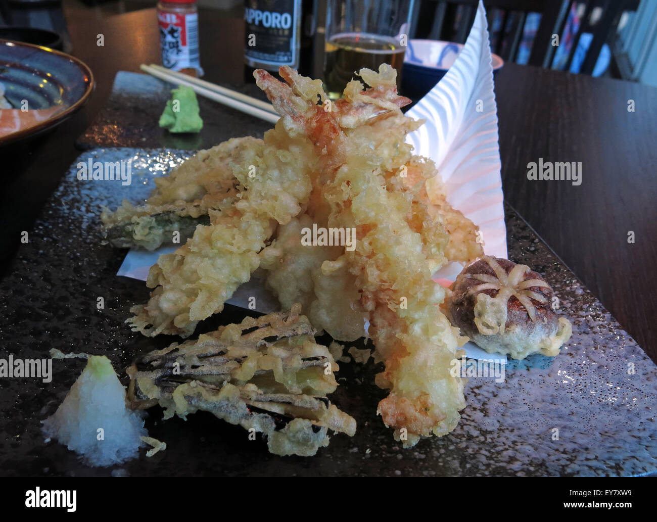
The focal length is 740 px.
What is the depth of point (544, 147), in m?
0.630
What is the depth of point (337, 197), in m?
0.352
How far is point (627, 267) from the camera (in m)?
0.475
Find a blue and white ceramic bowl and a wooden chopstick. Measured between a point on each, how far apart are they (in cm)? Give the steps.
Blue and white ceramic bowl: at (430, 65), depth ≈ 65.5 cm
Wooden chopstick: at (217, 93), depth ≈ 58.9 cm
Gap in the image plane ≈ 18.5 cm
Depth gap = 65.5 − 58.9 = 6.6 cm
Distance = √(gap in the image plane² + depth gap²) = √(18.5² + 6.6²) = 19.6 cm
